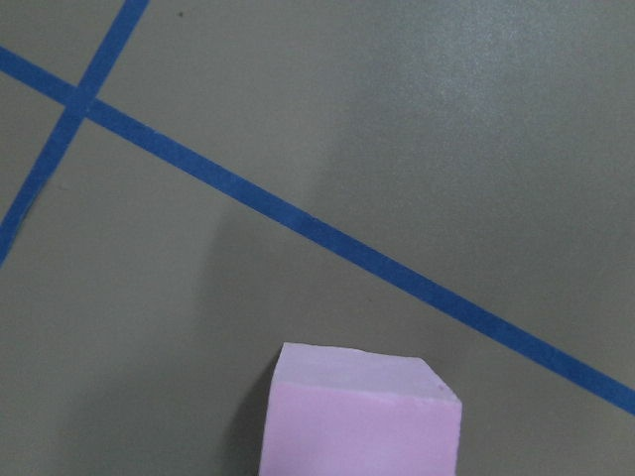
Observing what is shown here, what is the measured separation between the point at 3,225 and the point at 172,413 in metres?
0.115

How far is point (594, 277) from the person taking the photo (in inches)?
8.11

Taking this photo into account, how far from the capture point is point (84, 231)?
0.208m

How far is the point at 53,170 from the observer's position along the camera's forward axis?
0.209 metres

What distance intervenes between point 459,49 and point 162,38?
5.33 inches

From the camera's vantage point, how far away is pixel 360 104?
0.681 ft

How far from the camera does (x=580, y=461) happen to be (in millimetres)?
206

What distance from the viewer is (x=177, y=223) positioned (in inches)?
8.19

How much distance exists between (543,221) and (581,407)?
0.086 m

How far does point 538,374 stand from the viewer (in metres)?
0.206

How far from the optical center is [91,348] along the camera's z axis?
208mm

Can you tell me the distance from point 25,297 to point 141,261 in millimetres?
56

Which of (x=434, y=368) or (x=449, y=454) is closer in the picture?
(x=449, y=454)

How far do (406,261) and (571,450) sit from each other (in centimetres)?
11.4

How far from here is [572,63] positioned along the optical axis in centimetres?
20.7

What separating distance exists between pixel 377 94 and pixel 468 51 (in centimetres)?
4.6

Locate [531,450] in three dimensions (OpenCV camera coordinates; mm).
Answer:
(97, 97, 206)

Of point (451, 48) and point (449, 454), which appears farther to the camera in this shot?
point (451, 48)

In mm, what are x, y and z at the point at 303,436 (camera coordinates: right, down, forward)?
(-5, 64, 145)

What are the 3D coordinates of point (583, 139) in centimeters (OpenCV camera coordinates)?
(12.0, -4.4, 20.6)

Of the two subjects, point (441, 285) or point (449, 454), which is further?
point (441, 285)
